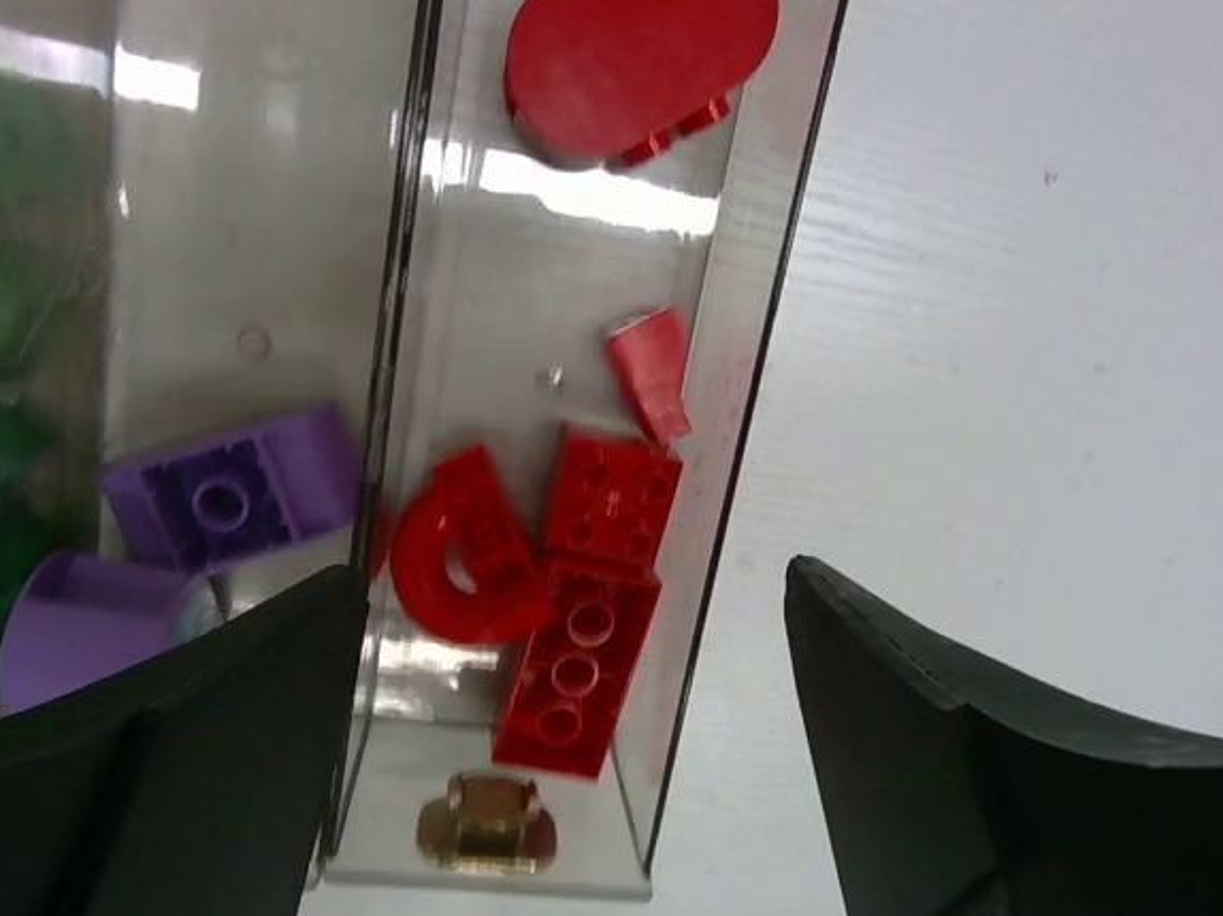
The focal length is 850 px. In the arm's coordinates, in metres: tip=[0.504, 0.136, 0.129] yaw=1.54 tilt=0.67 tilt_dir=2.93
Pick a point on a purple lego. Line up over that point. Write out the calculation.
Purple lego: at (218, 501)
Going straight down, the gripper lands at: (540, 470)
Offset right in the image: about -0.082 m
Offset up in the image: about 0.000 m
Image right, in the arm's axes = (cos(yaw), sin(yaw)) = (cos(1.54), sin(1.54)) = (0.031, 1.000)
Image up, in the arm's axes = (-sin(yaw), cos(yaw)) = (-1.000, 0.031)
Move = offset right * image right + offset up * image up = -0.082 * (0.031, 1.000) + 0.000 * (-1.000, 0.031) = (-0.003, -0.082) m
Goal = tip + move = (0.504, 0.136) + (-0.003, -0.082) = (0.501, 0.054) m
Distance to move = sqrt((-0.003)^2 + (-0.082)^2) = 0.082 m
Lined up to begin with (within 0.02 m)? 0.082 >= 0.02, so no
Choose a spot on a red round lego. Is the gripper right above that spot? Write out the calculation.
Red round lego: at (633, 47)
Going straight down, the gripper lands at: (540, 470)
Offset right in the image: about 0.021 m
Offset up in the image: about 0.101 m
Image right, in the arm's axes = (cos(yaw), sin(yaw)) = (cos(1.54), sin(1.54)) = (0.031, 1.000)
Image up, in the arm's axes = (-sin(yaw), cos(yaw)) = (-1.000, 0.031)
Move = offset right * image right + offset up * image up = 0.021 * (0.031, 1.000) + 0.101 * (-1.000, 0.031) = (-0.100, 0.024) m
Goal = tip + move = (0.504, 0.136) + (-0.100, 0.024) = (0.404, 0.160) m
Distance to move = sqrt((-0.100)^2 + 0.024^2) = 0.103 m
Lined up (within 0.02 m)? 0.103 >= 0.02, so no
